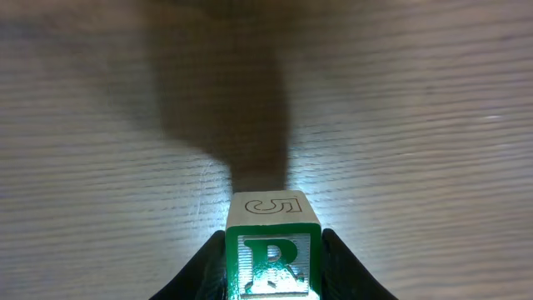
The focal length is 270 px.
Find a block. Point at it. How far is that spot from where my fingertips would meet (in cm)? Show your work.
Where the fingertips would meet: at (266, 246), depth ≈ 9.5 cm
Block: at (272, 225), depth ≈ 8.2 cm
Ahead = object depth − fingertip depth = 8.2 − 9.5 = -1.3 cm
Right of the fingertips ≈ 0.2 cm
Down from the fingertips ≈ -1.1 cm
Distance = √(ahead² + right² + down²) = √((-1.3)² + 0.2² + (-1.1)²) = 1.7 cm
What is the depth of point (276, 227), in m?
0.08
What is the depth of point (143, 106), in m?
0.11
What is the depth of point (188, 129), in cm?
11.7
